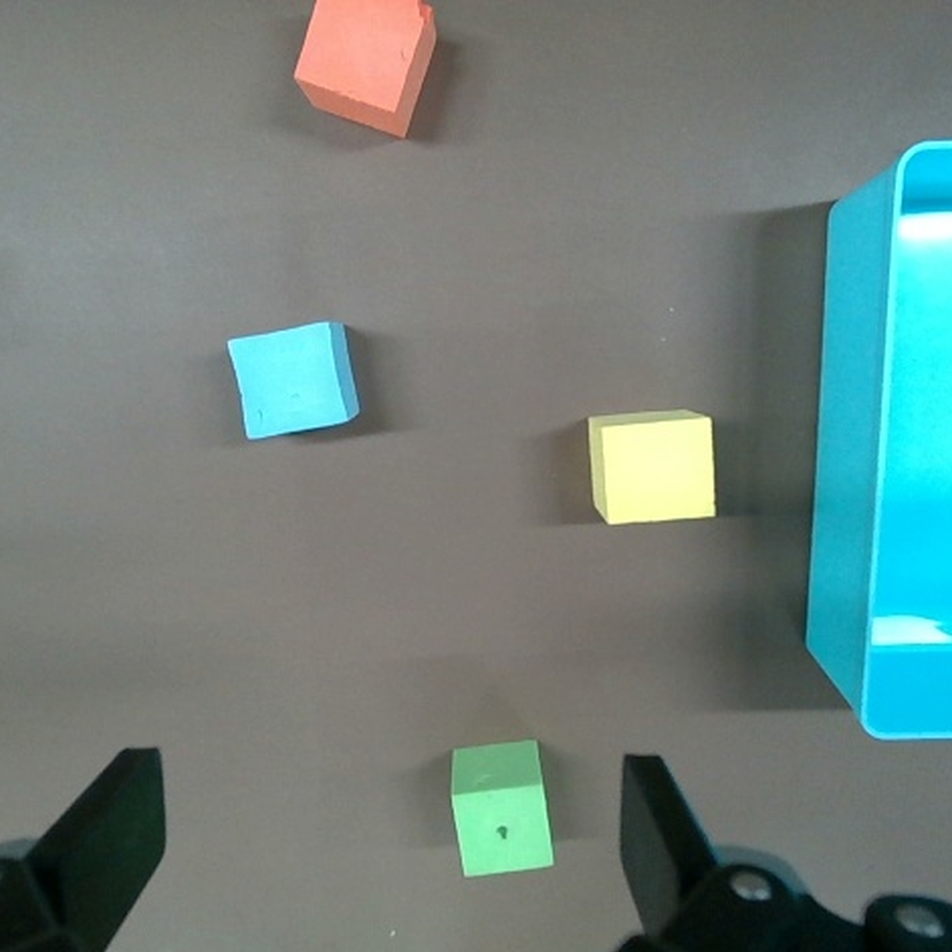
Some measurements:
[INFO] the resting block near [497, 785] lateral side relative to the gripper: right
[INFO] Fingers up or down in cam image for the resting block near [497, 785]: down
[INFO] the resting block near [497, 785] along-axis distance ahead of gripper (millimeters): 332
